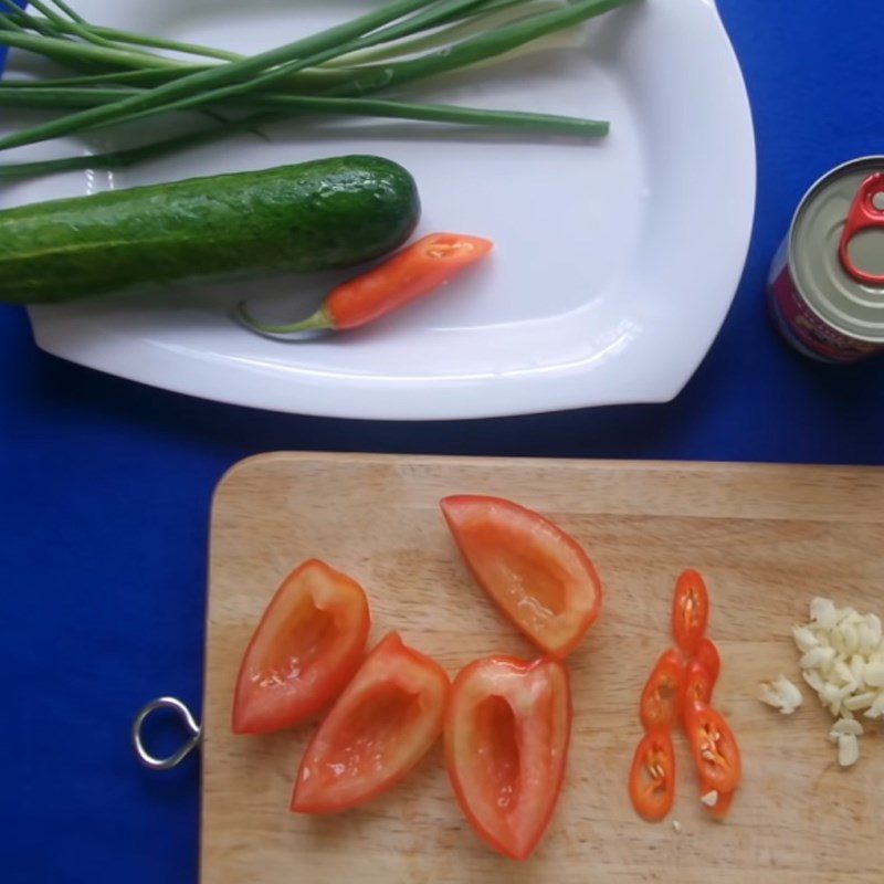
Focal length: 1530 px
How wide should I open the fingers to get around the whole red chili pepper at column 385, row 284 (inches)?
Maybe 0.7 inches.
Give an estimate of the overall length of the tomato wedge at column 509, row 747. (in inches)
2.7 inches or so.
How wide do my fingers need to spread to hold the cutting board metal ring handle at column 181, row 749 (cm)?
Around 2.7 centimetres, I'd say.
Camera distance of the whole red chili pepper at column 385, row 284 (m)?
0.556 metres from the camera.
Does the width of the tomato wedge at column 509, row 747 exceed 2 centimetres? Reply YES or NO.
YES
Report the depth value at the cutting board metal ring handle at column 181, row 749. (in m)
0.563 metres from the camera.
